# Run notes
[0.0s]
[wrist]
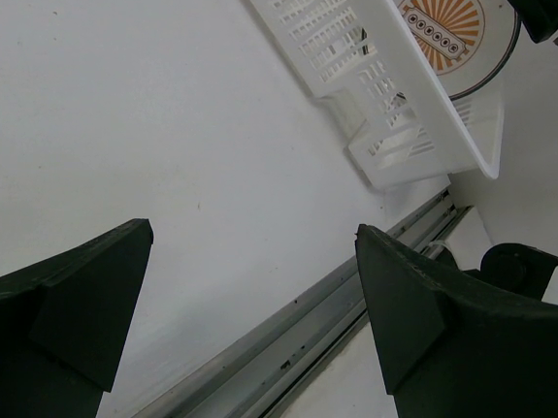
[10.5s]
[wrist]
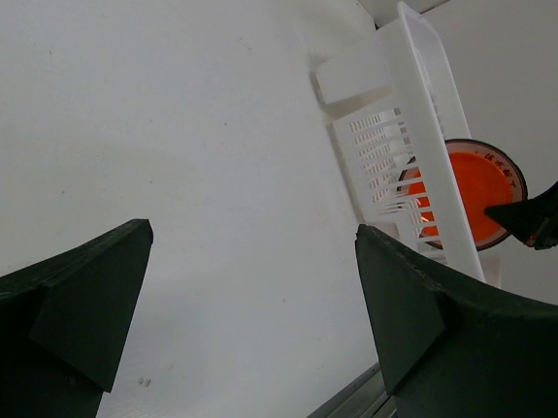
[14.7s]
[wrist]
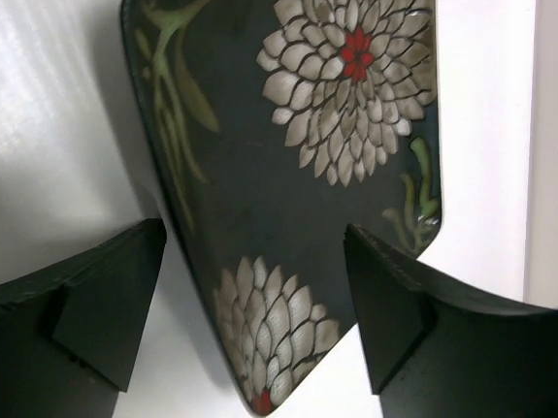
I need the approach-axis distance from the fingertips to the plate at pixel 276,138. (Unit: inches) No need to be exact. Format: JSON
{"estimate_in": 2}
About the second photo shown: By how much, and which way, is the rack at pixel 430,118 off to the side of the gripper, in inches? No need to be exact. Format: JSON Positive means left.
{"left_in": -8}
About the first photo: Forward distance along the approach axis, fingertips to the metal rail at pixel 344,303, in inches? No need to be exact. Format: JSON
{"estimate_in": 3}
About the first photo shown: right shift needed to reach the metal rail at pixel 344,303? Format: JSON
{"estimate": true}
